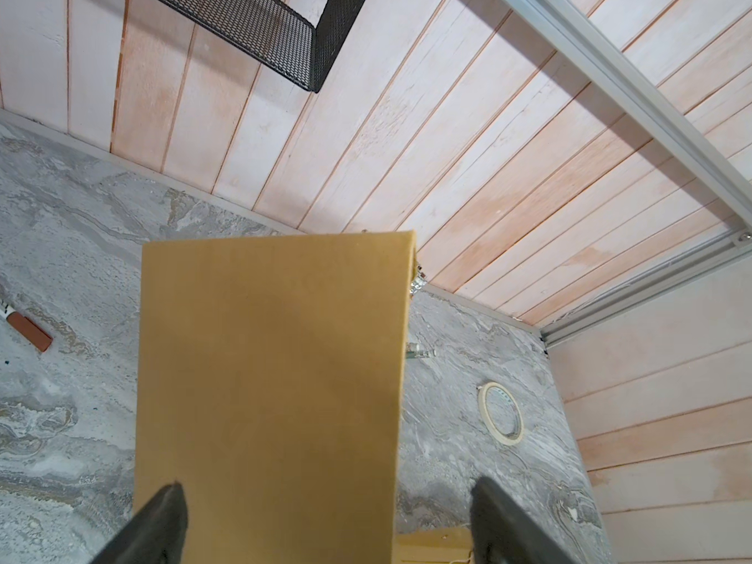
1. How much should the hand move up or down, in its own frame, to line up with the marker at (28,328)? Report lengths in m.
It's 0.095 m down in the gripper's frame.
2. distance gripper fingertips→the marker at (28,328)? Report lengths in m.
Estimated at 0.359 m.
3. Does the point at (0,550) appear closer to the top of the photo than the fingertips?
No.
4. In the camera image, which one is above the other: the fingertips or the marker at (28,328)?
In the camera image, the marker at (28,328) is above the fingertips.
